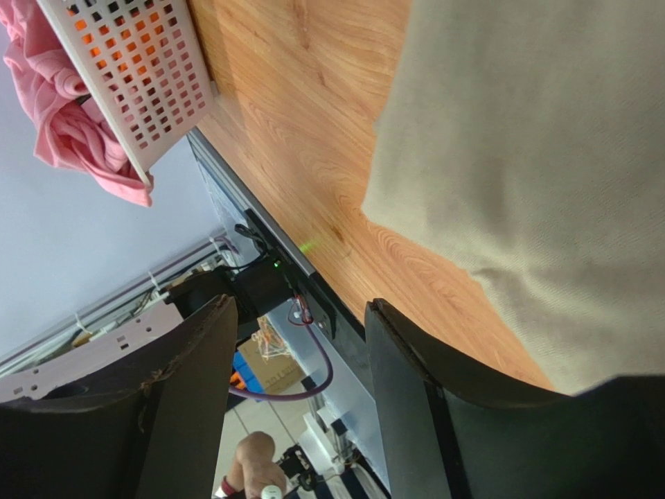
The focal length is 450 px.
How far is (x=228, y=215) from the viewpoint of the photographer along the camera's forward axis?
740 millimetres

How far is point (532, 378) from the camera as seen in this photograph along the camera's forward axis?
23.4cm

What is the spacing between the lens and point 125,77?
0.350m

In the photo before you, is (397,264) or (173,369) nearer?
(173,369)

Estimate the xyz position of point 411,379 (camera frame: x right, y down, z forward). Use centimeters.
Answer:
(1.5, 2.5, 8.7)

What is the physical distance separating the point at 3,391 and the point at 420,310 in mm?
401

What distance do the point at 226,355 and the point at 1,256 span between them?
70.3 cm

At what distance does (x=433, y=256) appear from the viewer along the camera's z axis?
252mm

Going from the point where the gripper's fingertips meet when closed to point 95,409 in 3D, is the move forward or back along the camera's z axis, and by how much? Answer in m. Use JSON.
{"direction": "back", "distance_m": 0.098}

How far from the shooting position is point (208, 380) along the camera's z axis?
10.8 centimetres

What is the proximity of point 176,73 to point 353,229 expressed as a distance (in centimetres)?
21.5

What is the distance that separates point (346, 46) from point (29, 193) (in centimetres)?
59.7

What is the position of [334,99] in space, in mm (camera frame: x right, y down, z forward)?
(1, -84, 250)

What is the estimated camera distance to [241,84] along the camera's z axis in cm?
36.9

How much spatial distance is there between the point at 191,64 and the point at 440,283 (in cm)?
29.2

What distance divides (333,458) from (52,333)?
2.340 feet

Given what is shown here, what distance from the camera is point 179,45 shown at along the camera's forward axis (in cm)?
37.0

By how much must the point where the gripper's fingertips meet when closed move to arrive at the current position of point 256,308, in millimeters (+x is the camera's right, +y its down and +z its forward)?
(-80, 54, 384)

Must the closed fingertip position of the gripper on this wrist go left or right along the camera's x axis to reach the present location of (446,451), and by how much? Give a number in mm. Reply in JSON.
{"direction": "right", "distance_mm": 28}

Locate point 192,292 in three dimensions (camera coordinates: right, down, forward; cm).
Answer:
(-16.3, 4.9, 50.6)

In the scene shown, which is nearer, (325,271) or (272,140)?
(272,140)

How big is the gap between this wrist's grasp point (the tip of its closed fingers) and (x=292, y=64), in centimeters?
17.9

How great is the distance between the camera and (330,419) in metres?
0.958

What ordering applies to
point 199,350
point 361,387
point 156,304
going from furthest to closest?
point 361,387 > point 156,304 > point 199,350

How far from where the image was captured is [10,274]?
2.223ft

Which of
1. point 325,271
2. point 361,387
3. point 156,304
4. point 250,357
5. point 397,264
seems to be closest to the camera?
point 397,264

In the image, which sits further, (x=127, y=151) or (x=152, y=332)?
(x=152, y=332)
